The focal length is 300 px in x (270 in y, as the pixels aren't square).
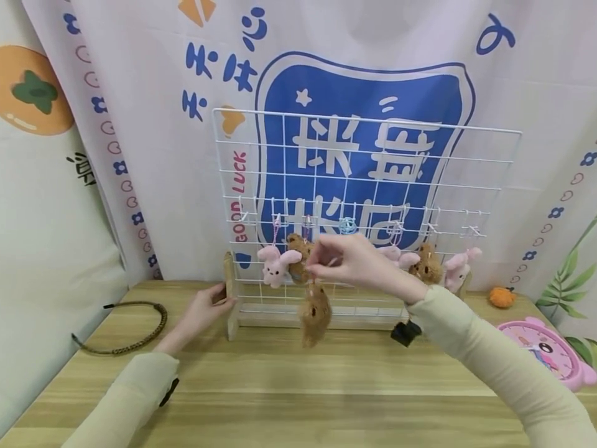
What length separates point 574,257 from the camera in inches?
24.12

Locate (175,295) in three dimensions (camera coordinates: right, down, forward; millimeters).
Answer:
(-284, 186, 739)

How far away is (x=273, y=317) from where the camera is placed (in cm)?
64.4

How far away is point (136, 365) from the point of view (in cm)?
43.6

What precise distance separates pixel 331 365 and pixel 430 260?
0.29 metres

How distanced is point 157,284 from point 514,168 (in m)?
0.86

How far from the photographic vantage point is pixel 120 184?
685 millimetres

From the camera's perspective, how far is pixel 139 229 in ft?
2.47

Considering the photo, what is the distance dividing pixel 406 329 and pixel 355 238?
13.6 centimetres

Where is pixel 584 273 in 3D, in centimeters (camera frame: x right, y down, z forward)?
(62.5, 12.1, 58.5)

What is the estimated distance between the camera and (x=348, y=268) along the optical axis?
0.36 metres

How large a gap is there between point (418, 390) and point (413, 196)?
0.41 metres

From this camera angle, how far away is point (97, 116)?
60.9 centimetres

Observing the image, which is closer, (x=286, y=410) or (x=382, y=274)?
(x=382, y=274)

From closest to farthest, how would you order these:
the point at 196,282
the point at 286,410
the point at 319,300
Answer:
the point at 319,300 → the point at 286,410 → the point at 196,282

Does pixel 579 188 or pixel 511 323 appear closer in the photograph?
pixel 579 188

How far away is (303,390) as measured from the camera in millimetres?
517

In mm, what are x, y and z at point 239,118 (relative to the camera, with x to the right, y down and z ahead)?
(-101, -205, 541)

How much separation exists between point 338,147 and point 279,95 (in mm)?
144

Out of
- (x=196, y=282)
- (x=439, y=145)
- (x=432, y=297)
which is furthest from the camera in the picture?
(x=196, y=282)

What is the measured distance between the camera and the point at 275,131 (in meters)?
0.57

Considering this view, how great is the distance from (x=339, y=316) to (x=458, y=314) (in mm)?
345
